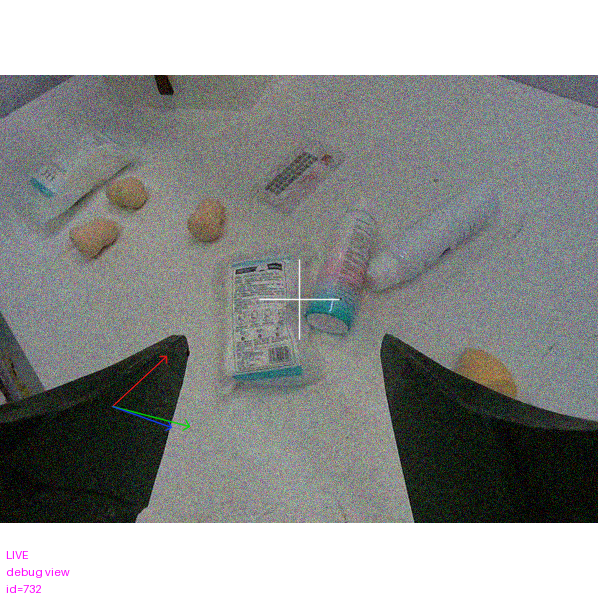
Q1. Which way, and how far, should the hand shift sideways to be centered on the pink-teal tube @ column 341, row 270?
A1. Right 45 millimetres

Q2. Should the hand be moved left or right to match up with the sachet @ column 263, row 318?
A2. Left

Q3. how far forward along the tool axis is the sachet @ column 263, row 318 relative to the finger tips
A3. 120 millimetres

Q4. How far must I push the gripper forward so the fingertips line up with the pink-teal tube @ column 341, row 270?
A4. 164 millimetres

